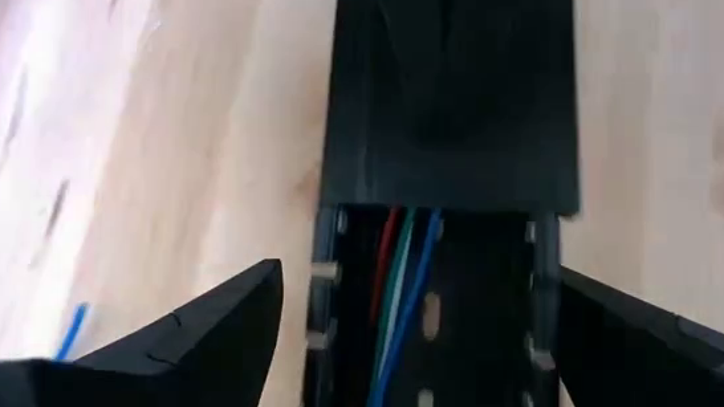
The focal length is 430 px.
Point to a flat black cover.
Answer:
[448,86]

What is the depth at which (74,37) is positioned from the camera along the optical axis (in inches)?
6.55

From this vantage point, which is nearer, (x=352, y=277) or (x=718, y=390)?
(x=718, y=390)

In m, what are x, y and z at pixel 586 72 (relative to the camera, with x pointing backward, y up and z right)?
(-0.133, 0.041, 0.071)

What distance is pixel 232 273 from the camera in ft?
0.436

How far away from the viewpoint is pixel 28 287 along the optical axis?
0.145 metres

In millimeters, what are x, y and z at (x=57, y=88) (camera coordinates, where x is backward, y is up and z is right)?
(-162, 43, -113)

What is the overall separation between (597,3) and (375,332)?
126 millimetres

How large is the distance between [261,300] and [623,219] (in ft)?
0.337

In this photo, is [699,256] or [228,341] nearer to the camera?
[228,341]

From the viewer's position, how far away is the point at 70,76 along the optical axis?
0.162m

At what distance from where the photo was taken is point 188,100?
15.1 centimetres

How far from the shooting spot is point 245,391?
0.083 m

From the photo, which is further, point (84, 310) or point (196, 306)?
point (84, 310)

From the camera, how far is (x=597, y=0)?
5.42 inches

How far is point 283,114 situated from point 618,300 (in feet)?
0.358

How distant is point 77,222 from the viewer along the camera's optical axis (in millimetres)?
148

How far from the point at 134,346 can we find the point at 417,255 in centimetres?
5.8
